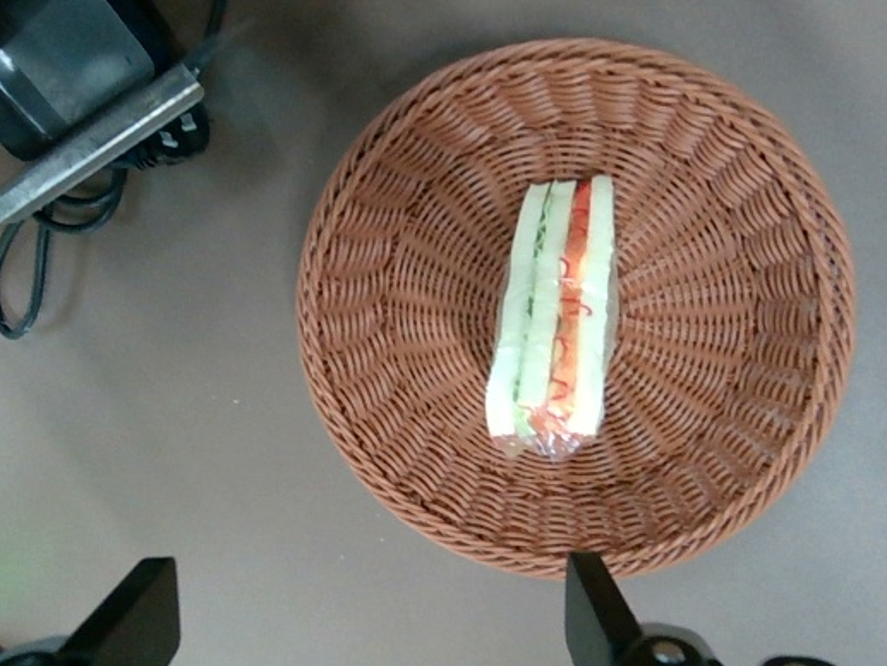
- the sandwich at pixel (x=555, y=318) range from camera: 31.2 centimeters
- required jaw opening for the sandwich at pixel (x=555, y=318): 5.4 centimeters
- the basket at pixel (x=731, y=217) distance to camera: 36.4 centimeters
